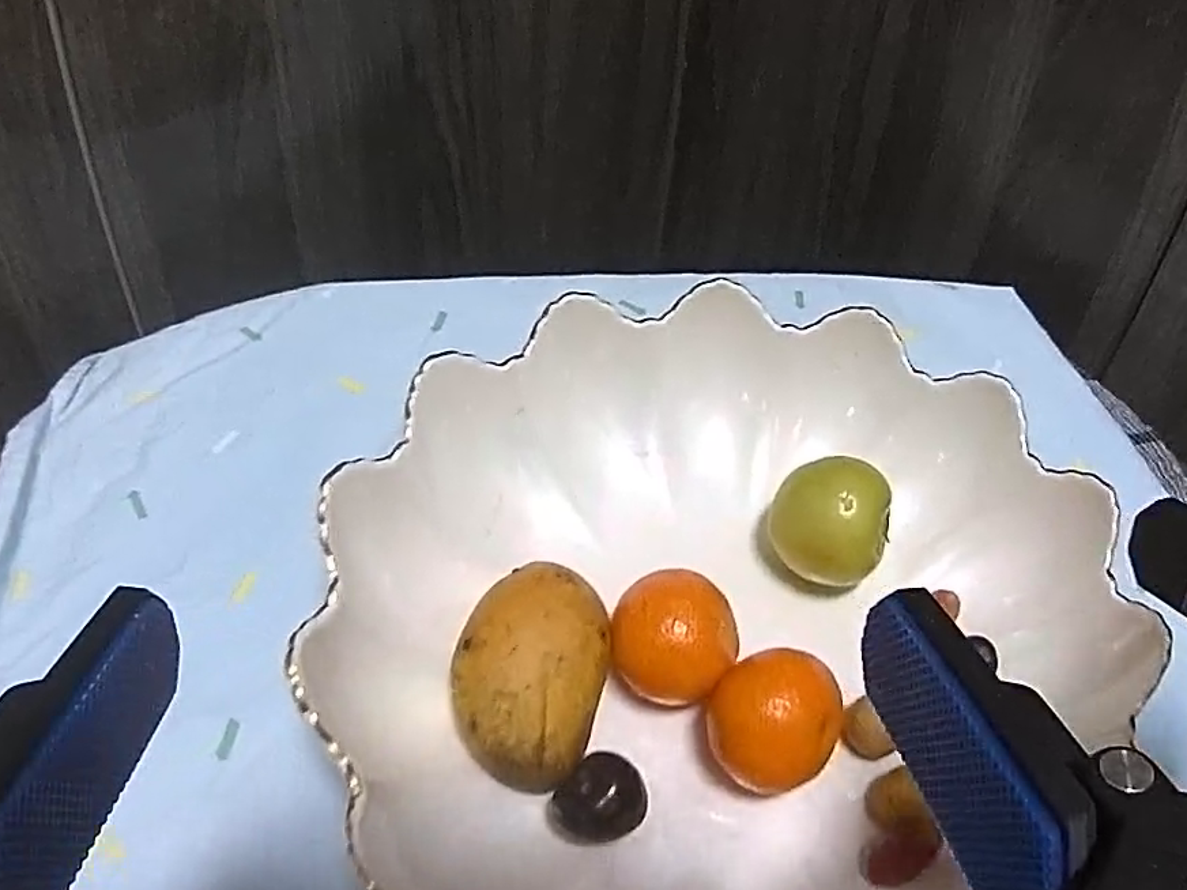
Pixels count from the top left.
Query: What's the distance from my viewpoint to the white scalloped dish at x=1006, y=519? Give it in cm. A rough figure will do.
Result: 28cm
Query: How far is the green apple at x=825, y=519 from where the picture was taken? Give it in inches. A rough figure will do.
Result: 11in
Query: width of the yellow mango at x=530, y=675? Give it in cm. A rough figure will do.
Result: 5cm
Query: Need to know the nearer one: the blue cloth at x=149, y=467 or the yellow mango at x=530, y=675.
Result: the yellow mango
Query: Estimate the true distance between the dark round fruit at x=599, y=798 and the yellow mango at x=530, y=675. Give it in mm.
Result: 44mm
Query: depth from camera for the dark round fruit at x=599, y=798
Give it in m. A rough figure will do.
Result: 0.22m
